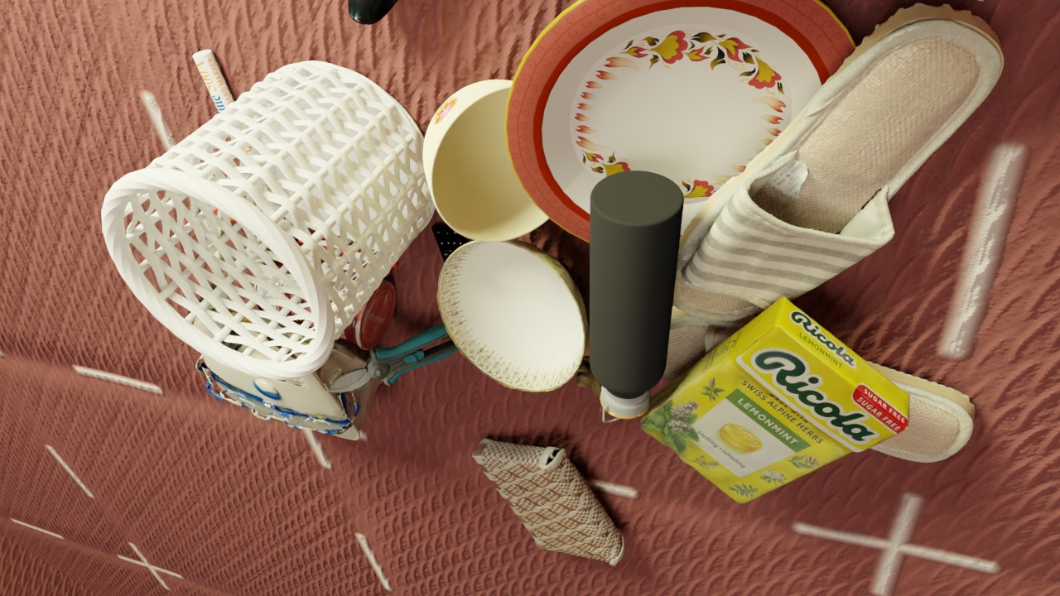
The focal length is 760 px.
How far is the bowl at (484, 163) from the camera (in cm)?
55.9
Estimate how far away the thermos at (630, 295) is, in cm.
57.5
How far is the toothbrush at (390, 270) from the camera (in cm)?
75.7
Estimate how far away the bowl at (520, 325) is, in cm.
65.6
